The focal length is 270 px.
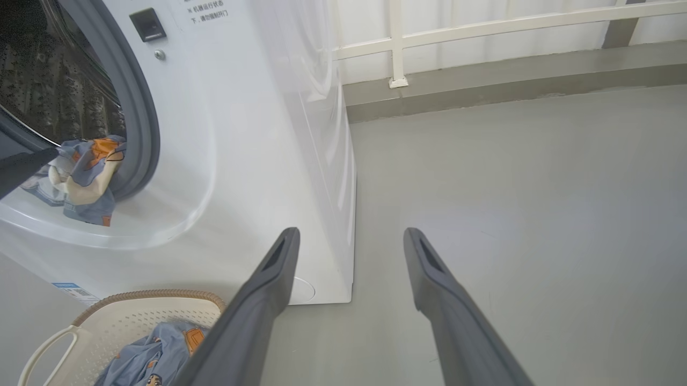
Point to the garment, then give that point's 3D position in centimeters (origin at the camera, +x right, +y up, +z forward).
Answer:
(80,177), at (-30.3, 1.6, 29.2)

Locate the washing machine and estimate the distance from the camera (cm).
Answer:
(257, 133), 24.4 cm

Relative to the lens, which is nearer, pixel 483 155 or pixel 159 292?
pixel 159 292

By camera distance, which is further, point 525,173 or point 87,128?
point 525,173

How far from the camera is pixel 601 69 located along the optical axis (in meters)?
0.83

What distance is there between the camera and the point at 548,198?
569mm

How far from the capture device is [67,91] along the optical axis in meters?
0.49

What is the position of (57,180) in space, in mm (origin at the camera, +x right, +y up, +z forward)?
(-340, 13, 298)

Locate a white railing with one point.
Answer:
(396, 43)

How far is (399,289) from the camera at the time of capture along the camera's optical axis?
0.48 meters

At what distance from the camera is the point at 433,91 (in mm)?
922

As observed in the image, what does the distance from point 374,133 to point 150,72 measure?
2.472 feet

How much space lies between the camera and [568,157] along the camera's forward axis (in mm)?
648

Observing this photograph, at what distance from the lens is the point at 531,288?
436mm

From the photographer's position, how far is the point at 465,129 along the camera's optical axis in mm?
827

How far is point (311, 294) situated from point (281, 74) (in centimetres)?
35.6

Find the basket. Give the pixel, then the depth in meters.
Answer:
(133, 317), 0.440 meters

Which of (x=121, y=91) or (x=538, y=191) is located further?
(x=538, y=191)

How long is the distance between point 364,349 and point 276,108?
387 mm

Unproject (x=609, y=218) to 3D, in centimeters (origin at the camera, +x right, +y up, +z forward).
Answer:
(52.8, -5.3, 50.1)

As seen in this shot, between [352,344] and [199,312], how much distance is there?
0.835 ft
